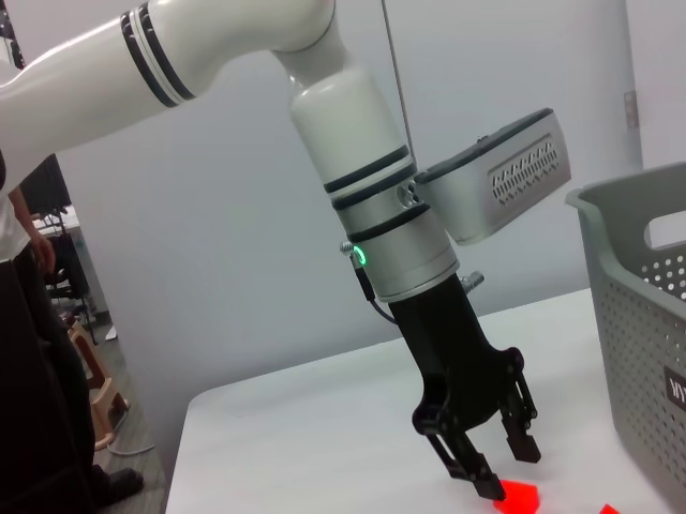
Which is closer to where the photo was taken from, the spot at pixel (483, 435) or the spot at pixel (601, 468)? The spot at pixel (601, 468)
Which is closer to where the photo was taken from, the spot at pixel (125, 112) or the spot at pixel (610, 61)? The spot at pixel (125, 112)
Which is closer to where the photo was taken from, the spot at pixel (571, 450) or the spot at pixel (258, 282)? The spot at pixel (571, 450)
the depth at the spot at pixel (313, 100)? (in centimetres) A rough figure will do. Roughly 39 cm
How far is the spot at pixel (125, 112) from the spot at pixel (571, 450)? (in centimetres) A rough figure will do. Roughly 40 cm
Please determine how far apart the spot at pixel (313, 100) and the spot at pixel (610, 61) are. (in centimetres) A rough figure will do. Roughly 51 cm
How far apart are the spot at pixel (258, 282) and the spot at pixel (483, 435) in real space, point to point? (in centimetres) A rough figure will do. Roughly 35 cm
